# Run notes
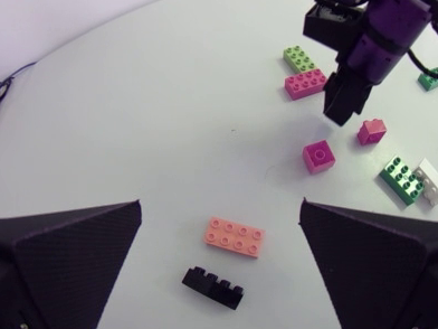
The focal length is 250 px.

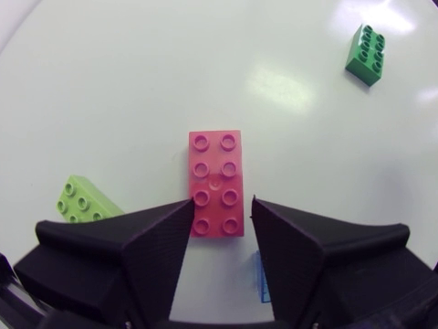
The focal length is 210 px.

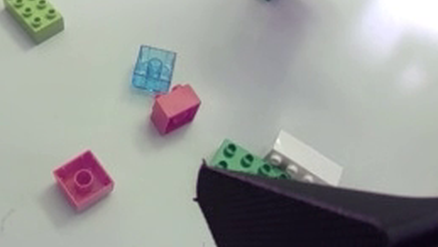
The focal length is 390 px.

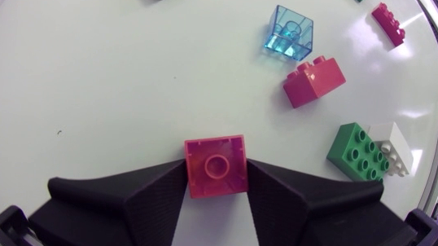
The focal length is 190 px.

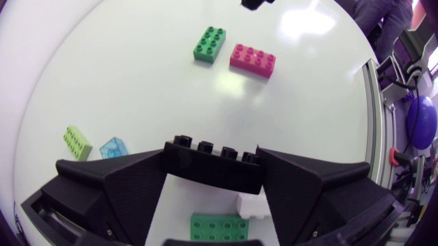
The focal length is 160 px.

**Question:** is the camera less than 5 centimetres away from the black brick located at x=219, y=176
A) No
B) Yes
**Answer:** A)

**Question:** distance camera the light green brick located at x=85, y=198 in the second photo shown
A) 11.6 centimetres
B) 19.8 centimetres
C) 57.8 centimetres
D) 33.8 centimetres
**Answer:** A)

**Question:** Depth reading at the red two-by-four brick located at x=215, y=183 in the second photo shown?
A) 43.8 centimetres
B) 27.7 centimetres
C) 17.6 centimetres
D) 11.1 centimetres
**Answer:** D)

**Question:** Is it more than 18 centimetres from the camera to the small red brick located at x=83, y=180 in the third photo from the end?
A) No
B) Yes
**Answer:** B)

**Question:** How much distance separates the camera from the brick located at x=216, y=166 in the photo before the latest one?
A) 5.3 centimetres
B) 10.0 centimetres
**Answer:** B)

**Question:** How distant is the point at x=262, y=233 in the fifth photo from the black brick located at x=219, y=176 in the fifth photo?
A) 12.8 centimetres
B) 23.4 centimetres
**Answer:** A)

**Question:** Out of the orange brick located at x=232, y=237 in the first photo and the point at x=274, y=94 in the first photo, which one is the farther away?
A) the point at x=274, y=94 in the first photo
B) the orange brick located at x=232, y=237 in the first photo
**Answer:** A)

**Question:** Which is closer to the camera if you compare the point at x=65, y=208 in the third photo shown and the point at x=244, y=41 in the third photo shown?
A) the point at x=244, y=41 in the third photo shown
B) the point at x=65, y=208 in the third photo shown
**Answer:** B)

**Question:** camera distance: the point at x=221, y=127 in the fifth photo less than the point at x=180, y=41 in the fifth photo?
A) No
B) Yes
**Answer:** B)

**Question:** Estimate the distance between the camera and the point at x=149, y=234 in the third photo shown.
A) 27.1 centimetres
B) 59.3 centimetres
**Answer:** A)

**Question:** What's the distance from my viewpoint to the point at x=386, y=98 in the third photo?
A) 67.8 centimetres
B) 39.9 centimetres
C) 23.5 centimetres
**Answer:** B)

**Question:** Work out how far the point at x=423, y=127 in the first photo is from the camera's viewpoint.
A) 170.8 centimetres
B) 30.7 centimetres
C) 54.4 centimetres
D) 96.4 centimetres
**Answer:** B)

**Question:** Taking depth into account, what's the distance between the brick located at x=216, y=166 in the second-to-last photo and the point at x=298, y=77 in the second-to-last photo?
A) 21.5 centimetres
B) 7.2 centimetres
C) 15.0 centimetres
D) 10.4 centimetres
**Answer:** B)

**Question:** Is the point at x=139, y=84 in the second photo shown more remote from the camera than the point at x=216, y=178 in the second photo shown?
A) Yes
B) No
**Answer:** A)

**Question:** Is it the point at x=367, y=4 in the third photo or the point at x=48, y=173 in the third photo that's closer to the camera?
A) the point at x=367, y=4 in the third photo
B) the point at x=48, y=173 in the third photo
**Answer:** B)

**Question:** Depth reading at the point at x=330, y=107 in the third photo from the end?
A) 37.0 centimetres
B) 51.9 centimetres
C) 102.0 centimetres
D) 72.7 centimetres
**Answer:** A)

